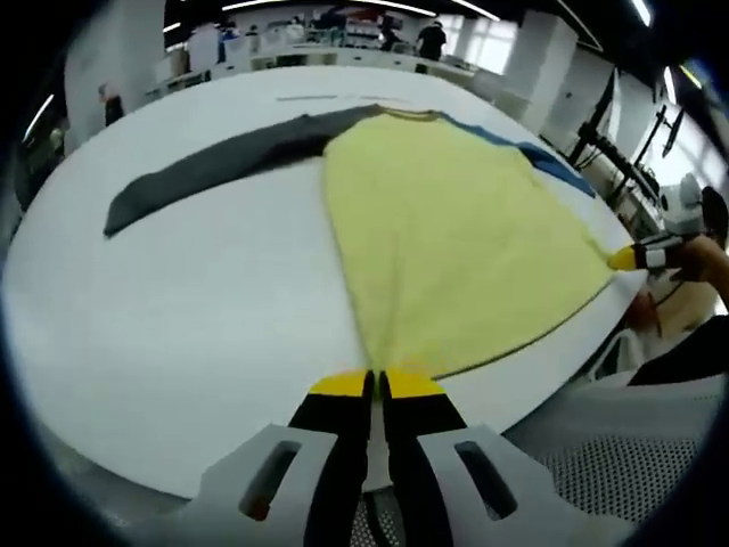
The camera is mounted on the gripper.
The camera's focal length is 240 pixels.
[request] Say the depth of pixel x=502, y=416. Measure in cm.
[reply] 11.5 centimeters
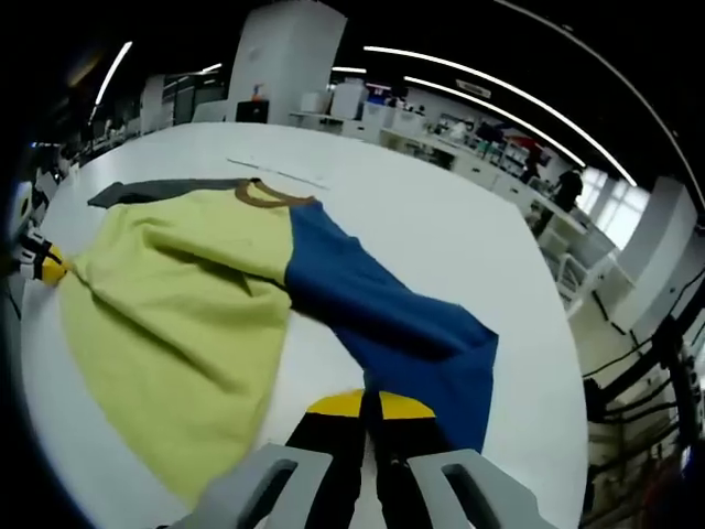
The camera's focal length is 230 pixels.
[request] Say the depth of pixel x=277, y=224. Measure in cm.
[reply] 24.7 centimeters
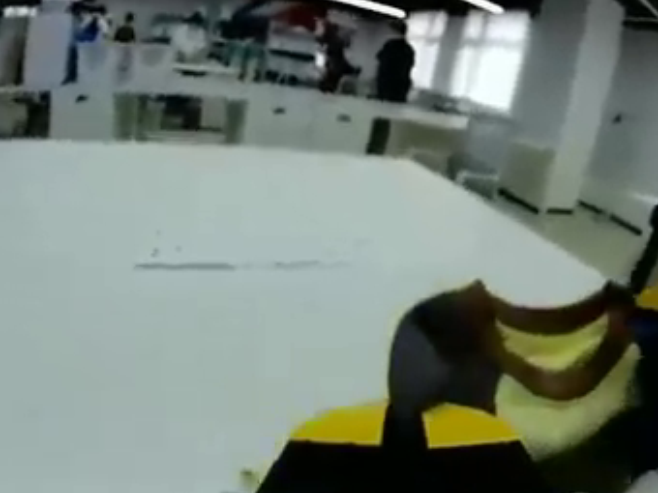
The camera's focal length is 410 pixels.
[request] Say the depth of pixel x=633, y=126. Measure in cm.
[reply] 368.3 centimeters
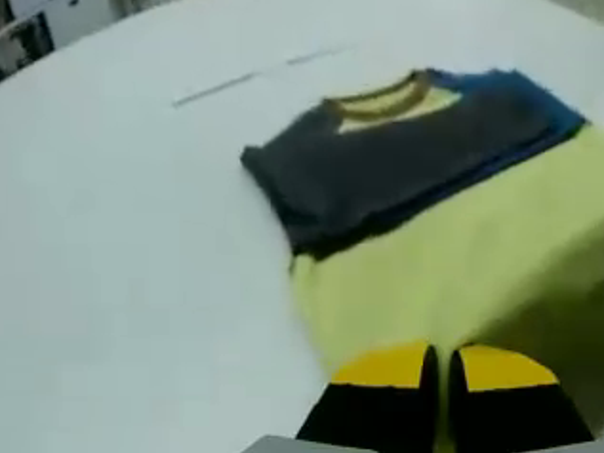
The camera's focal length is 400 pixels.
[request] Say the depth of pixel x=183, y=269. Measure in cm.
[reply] 34.1 centimeters
